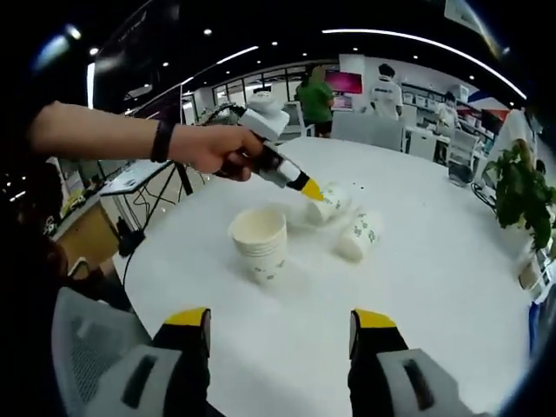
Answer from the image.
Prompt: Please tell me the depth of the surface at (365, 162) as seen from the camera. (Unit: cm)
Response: Depth: 67.9cm.

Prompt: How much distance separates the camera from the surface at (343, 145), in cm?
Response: Estimated at 90.0cm.

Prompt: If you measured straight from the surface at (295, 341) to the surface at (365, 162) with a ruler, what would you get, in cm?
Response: About 71.7cm, straight-line.

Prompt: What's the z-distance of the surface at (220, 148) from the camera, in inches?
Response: The depth is 8.5in.

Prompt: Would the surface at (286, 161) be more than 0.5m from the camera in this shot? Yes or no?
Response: no

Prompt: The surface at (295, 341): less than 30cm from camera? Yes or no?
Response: yes

